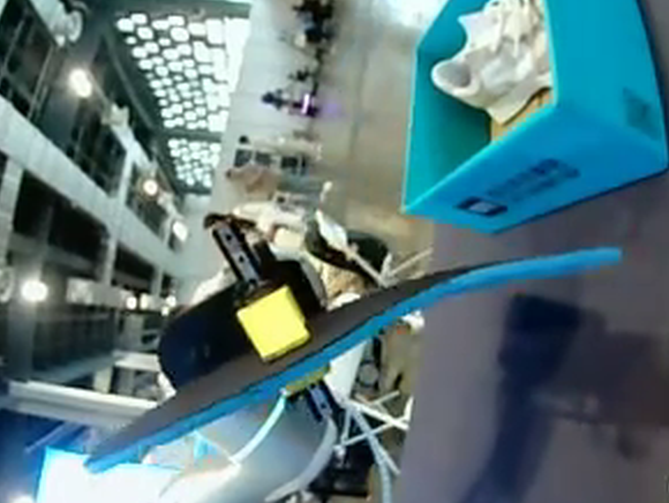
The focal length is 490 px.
**Question:** Which one's further back, pixel column 374, row 278 or pixel column 490, row 14?
**Answer:** pixel column 374, row 278

**Question:** Camera-to-pixel column 243, row 151 range?
**Answer:** 7.36 m

**Question:** Give an estimate of the distance between pixel column 88, row 201 and pixel column 284, row 102.
**Answer:** 3.46 m

**Question:** Depth to pixel column 88, row 201, please.
**Answer:** 7.13 m

**Question:** How far off is pixel column 284, row 102 from whoever took this picture?
**Answer:** 7.27 m

**Question:** Pick the farther one: pixel column 176, row 278 or pixel column 395, row 5.
**Answer:** pixel column 176, row 278

